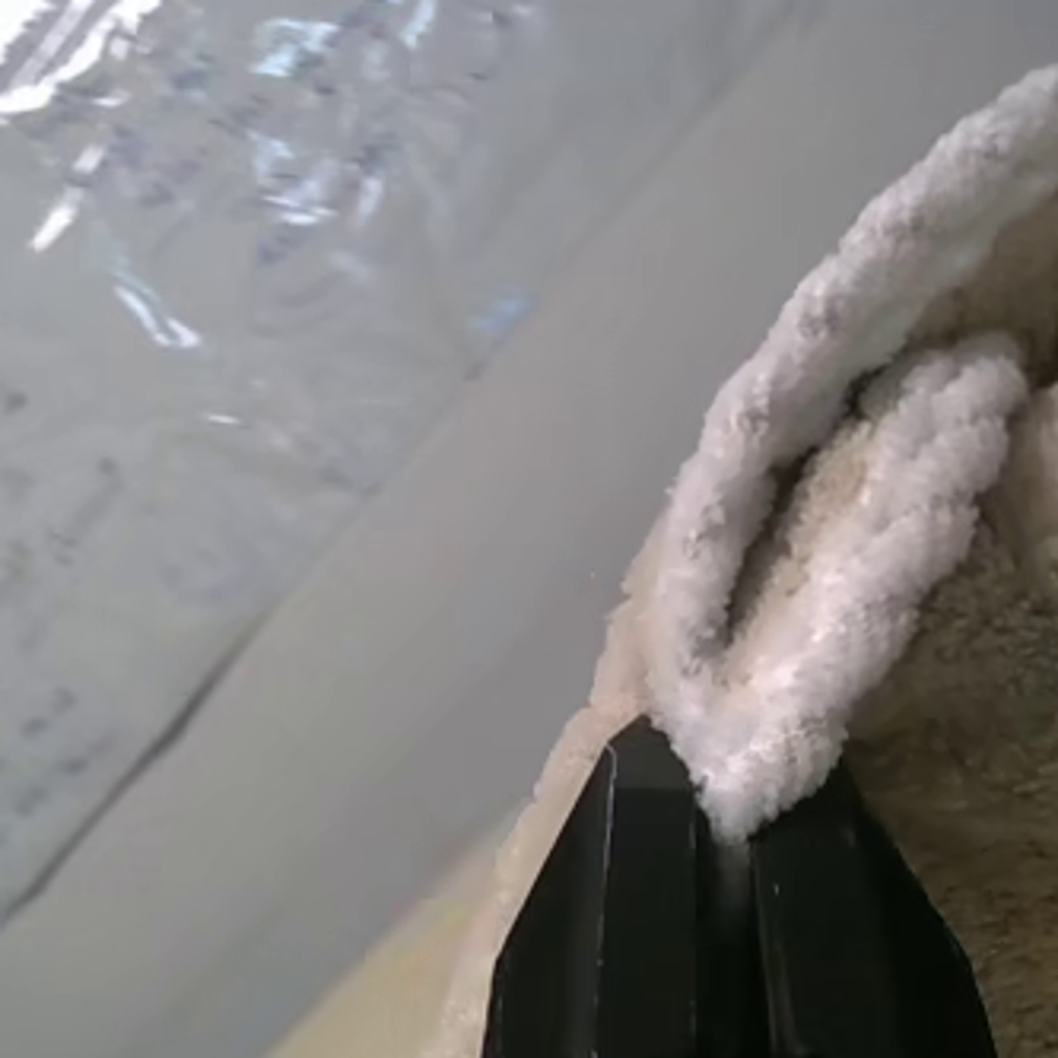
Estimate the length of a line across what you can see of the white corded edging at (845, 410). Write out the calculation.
Physical size ≈ 2.4 cm
Opposite edges: (750, 360), (986, 485)
Apparent size = √((986 − 750)² + (485 − 360)²) = 267 px
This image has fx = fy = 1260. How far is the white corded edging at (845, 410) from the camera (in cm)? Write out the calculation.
Depth = focal length × physical size ÷ apparent size = 1260 × 2.4 ÷ 267 = 11.3 cm
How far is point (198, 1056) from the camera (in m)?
1.327
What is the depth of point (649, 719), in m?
0.117
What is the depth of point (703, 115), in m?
1.035
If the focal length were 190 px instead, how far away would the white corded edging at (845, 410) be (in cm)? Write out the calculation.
Depth = focal length × physical size ÷ apparent size = 190 × 2.4 ÷ 267 = 1.7 cm
